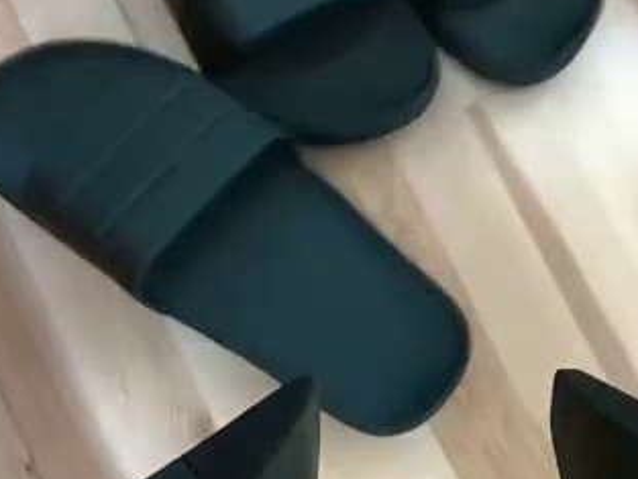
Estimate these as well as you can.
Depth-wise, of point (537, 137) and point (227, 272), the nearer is point (227, 272).
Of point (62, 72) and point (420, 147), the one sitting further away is point (420, 147).
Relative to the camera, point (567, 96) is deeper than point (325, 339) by 6.6 centimetres.
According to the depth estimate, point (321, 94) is 31.6 centimetres from the camera.
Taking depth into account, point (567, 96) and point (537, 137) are 3.1 centimetres apart.
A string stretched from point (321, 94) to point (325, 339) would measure 11.4 centimetres.
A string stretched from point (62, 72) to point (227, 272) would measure 10.6 centimetres.
